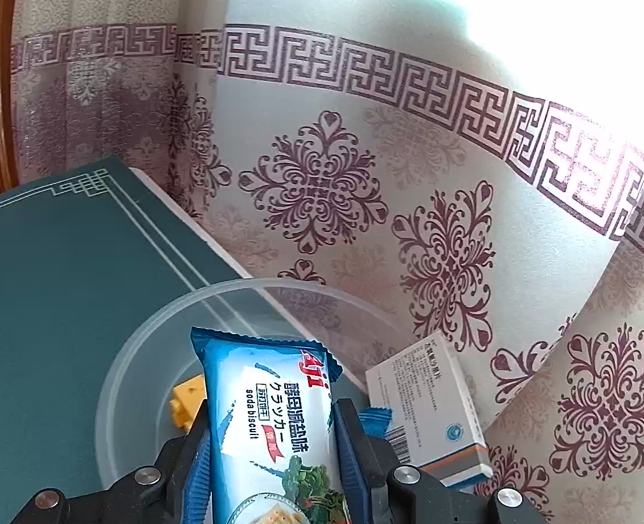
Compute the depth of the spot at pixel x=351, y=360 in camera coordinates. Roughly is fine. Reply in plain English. Around 0.26 m.
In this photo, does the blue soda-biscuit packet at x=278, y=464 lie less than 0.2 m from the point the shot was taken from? Yes
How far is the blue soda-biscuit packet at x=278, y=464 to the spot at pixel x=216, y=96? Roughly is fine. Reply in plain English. roughly 0.30 m
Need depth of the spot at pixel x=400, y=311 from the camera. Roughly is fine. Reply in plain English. 0.31 m, roughly.
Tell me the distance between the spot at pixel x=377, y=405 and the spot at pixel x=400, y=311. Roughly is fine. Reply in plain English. Around 0.11 m.
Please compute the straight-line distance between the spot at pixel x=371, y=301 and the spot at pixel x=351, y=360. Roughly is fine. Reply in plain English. They're about 0.09 m apart.
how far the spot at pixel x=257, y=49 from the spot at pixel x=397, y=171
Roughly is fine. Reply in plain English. Close to 0.15 m.
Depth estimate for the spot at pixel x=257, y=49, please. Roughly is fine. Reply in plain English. Estimated at 0.24 m.
